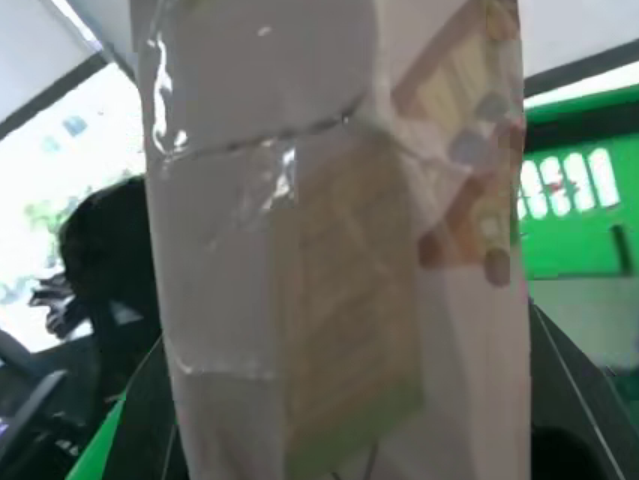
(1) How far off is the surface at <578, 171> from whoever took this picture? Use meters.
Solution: 0.314 meters
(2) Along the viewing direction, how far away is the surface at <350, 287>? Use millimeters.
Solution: 66 millimeters
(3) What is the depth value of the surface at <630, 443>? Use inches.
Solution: 2.6 inches
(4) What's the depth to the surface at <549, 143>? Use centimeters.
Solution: 31.3 centimeters
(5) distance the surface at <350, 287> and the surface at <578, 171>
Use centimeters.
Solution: 28.4 centimeters
